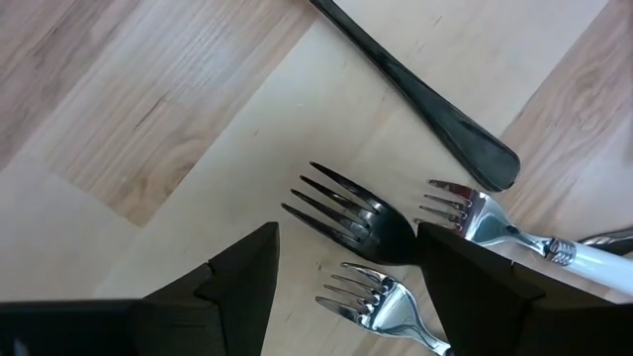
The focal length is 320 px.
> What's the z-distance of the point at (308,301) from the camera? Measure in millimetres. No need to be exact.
Maybe 126 millimeters.
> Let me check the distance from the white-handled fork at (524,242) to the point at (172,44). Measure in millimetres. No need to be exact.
Estimated: 160 millimeters.
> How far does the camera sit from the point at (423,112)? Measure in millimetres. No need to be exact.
It's roughly 123 millimeters from the lens.
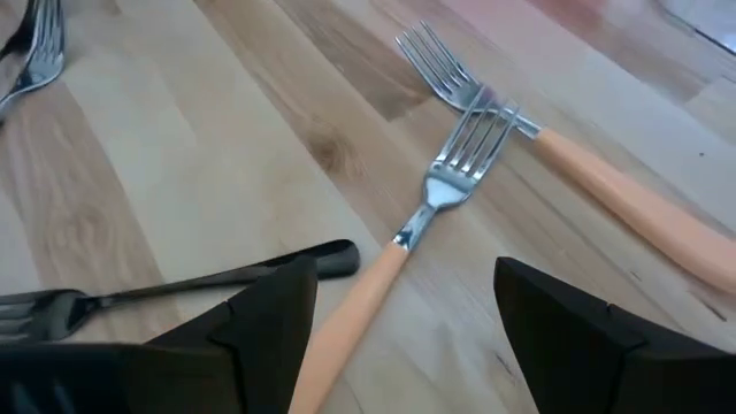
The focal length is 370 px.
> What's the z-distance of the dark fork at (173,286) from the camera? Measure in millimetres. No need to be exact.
Maybe 161 millimeters.
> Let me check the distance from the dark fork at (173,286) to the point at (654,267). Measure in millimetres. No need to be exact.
Estimated: 208 millimeters.
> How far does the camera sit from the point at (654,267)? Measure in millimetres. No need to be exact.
It's roughly 158 millimeters from the lens.
